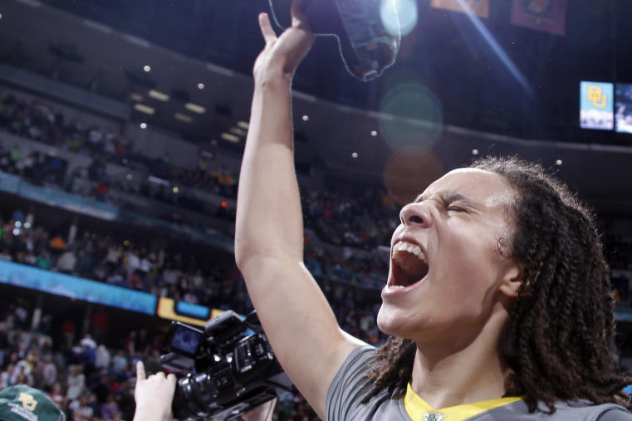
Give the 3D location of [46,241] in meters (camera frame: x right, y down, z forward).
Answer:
(-6.34, 0.75, 19.29)

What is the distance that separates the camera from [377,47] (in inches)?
66.8

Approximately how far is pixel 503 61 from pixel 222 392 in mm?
26046

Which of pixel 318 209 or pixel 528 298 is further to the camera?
pixel 318 209

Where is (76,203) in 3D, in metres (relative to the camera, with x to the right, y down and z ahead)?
(-5.99, -0.14, 20.57)

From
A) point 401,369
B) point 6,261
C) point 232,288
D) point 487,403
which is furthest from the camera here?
point 232,288

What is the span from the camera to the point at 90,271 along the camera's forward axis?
19.2 m

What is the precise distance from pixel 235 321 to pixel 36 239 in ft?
58.4

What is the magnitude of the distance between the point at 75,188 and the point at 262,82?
2000 centimetres

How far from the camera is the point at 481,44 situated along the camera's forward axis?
26.8m

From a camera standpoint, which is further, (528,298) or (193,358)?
(193,358)

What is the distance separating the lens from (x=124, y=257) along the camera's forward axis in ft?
67.0

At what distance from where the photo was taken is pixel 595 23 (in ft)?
87.8

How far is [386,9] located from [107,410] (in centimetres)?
1358

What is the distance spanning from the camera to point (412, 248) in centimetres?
148

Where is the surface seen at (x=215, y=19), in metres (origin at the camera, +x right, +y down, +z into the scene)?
(-3.14, -6.03, 25.79)

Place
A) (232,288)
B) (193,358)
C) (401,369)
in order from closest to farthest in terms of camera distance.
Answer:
1. (401,369)
2. (193,358)
3. (232,288)

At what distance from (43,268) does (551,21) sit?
14649 millimetres

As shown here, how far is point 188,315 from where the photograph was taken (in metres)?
20.3

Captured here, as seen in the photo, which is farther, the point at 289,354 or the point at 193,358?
the point at 193,358

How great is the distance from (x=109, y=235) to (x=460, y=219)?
21852 mm

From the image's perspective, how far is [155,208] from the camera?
22.3 m

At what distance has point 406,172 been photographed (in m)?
27.3
